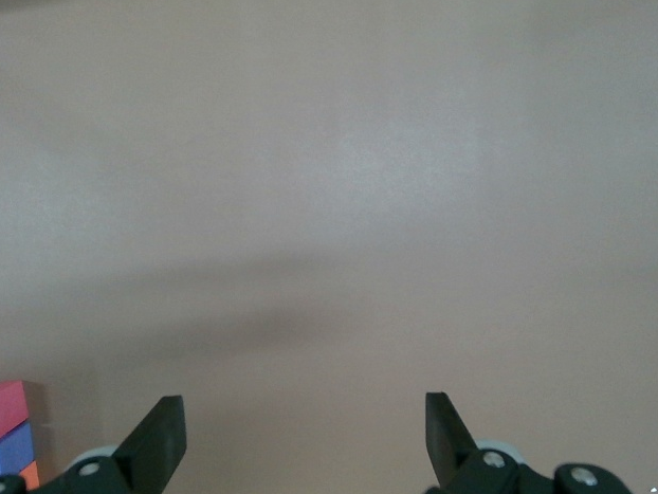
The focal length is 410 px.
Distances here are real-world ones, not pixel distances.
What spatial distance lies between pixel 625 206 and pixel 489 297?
239 mm

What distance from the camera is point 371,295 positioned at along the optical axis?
607mm

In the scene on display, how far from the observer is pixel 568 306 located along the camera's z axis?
60.7 cm

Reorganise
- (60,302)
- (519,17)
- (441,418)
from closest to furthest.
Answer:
(441,418) < (519,17) < (60,302)

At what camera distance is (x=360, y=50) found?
0.571 m

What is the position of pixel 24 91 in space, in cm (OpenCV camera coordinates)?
(-42.7, -21.8, 57.6)

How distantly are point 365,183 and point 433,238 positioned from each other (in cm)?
12.8

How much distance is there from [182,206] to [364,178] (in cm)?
26.6

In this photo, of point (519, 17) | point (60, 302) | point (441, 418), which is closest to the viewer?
point (441, 418)

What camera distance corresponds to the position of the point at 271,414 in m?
0.623

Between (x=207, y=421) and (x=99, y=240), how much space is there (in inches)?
12.39

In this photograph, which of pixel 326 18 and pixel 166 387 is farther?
pixel 166 387

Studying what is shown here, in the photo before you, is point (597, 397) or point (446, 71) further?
point (597, 397)

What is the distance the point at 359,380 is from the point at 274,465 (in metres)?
0.191

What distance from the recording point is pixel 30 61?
0.573 meters

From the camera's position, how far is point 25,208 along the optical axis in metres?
0.591

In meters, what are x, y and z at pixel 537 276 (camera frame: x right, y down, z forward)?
(0.311, 0.044, 0.603)

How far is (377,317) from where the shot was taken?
0.610 meters

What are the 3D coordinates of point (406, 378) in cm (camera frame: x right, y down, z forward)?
(11.8, 19.9, 61.8)

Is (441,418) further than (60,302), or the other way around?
(60,302)

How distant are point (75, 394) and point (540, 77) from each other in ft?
2.709

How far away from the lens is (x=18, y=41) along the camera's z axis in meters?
0.570

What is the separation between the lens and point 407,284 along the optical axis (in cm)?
60.5
